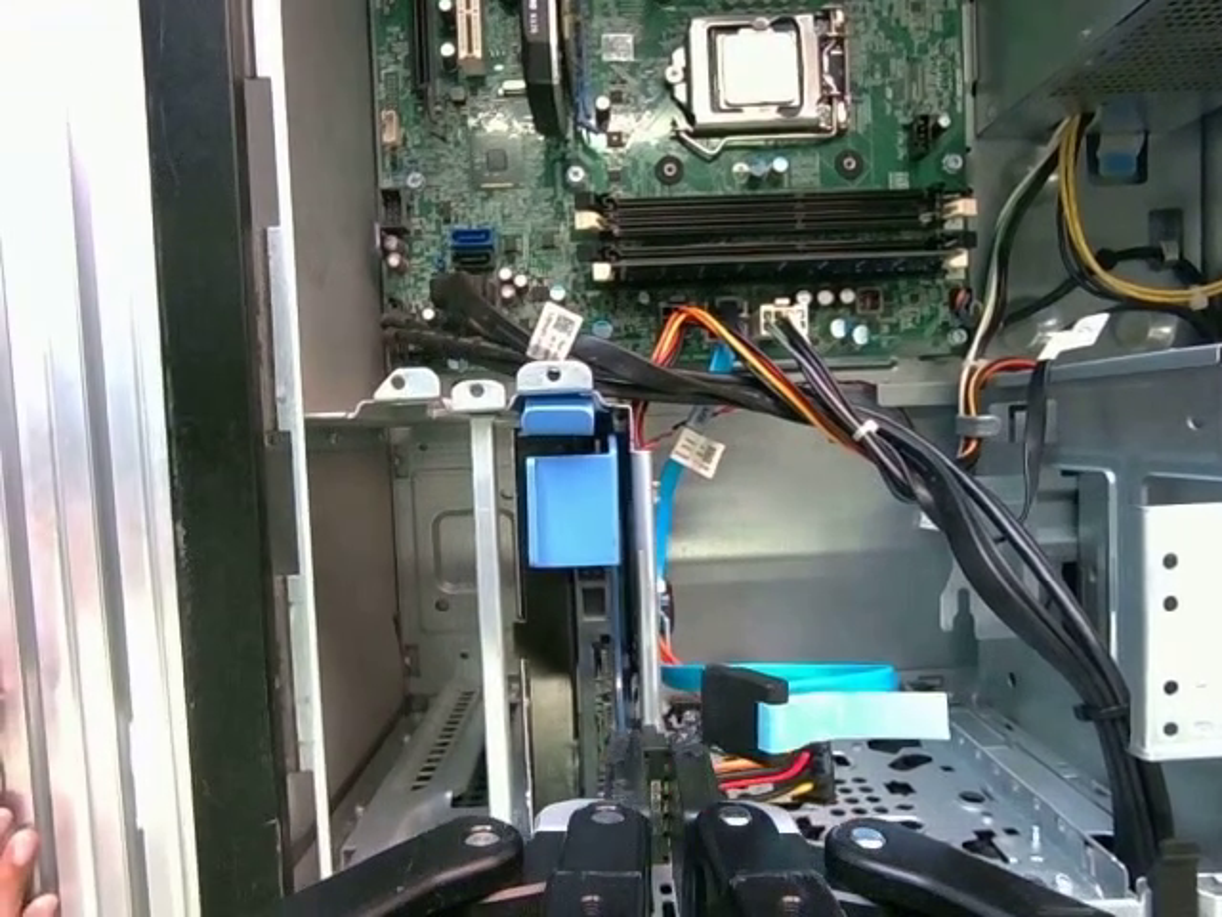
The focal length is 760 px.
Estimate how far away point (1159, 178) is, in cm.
32.7
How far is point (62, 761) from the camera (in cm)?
33.7
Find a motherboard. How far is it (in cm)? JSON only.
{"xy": [621, 161], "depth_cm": 31.3}
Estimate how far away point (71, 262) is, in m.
0.327
